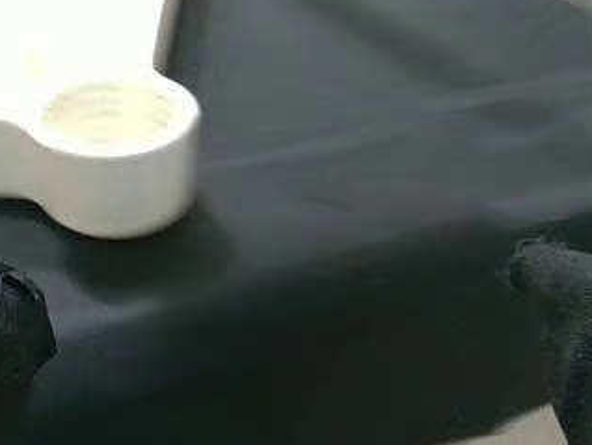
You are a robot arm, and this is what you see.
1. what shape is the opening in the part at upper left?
round
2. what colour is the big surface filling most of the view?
dark grey
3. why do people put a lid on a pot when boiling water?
It keeps the heat in so the water boils faster.
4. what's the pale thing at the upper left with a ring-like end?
a white part with a round socket
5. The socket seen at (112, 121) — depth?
24.2 centimeters or so.
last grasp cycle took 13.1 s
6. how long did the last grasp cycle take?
13.1 s
